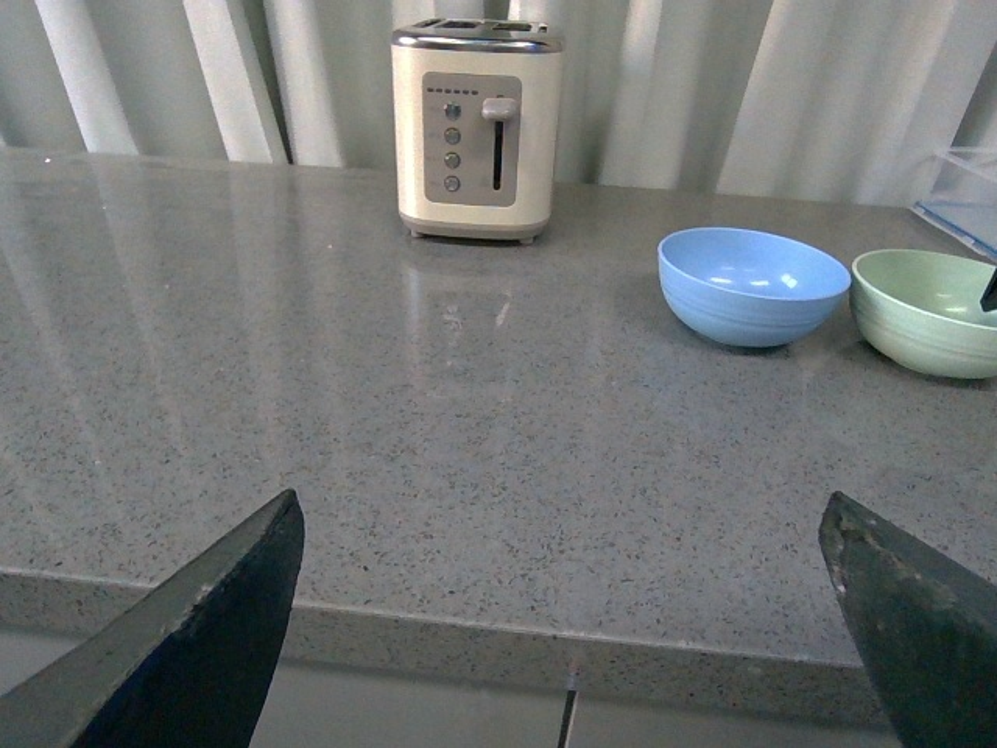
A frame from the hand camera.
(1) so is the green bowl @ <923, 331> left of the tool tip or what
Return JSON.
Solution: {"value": false}
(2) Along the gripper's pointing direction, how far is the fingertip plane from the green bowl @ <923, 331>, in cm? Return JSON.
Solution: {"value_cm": 27.9}
